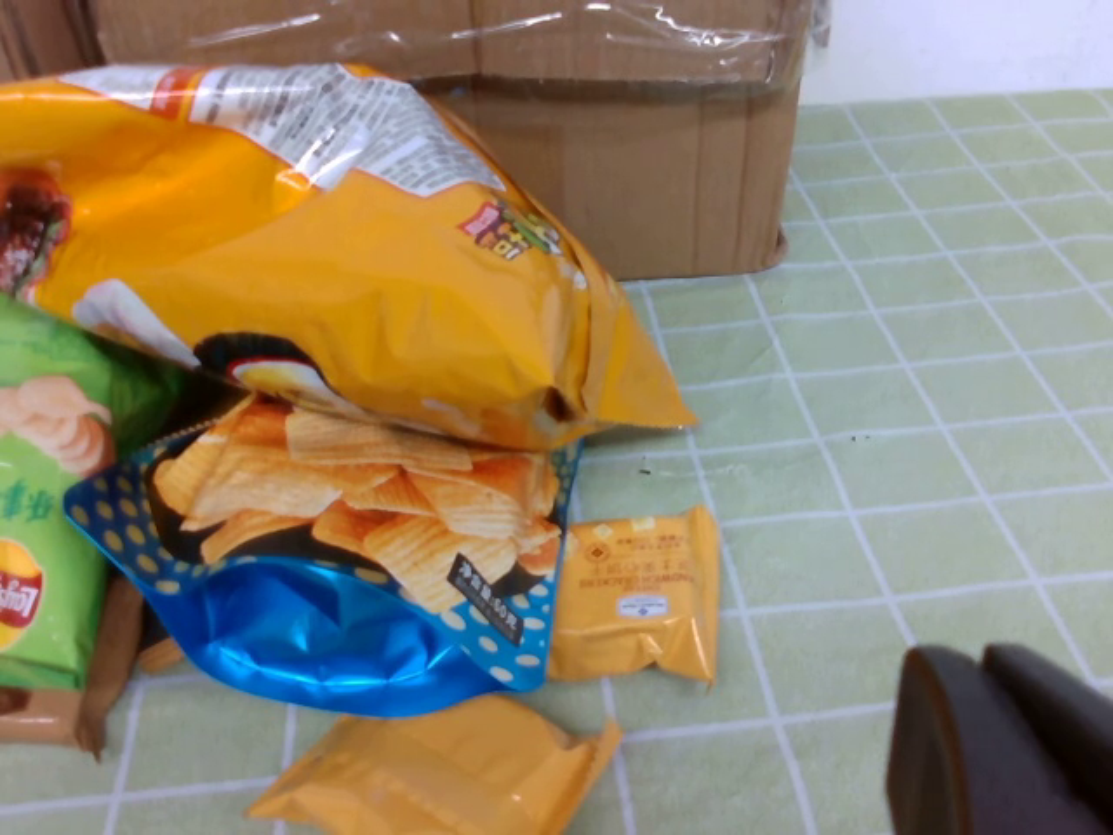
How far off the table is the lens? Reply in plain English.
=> The camera is at 0.268m.
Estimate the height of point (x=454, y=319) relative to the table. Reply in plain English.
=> Its height is 0.129m.
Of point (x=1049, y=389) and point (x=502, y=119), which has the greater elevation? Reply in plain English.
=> Point (x=502, y=119) is higher.
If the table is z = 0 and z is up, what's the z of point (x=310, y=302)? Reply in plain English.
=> Its height is 0.121m.
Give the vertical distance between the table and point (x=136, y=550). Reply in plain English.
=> It's 0.064m up.
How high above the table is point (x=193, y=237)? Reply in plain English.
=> Its height is 0.119m.
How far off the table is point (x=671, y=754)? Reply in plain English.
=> Its height is 0.000m.
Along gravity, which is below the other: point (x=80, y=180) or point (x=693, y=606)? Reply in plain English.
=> It's point (x=693, y=606).
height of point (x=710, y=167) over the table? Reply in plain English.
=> It's 0.056m up.
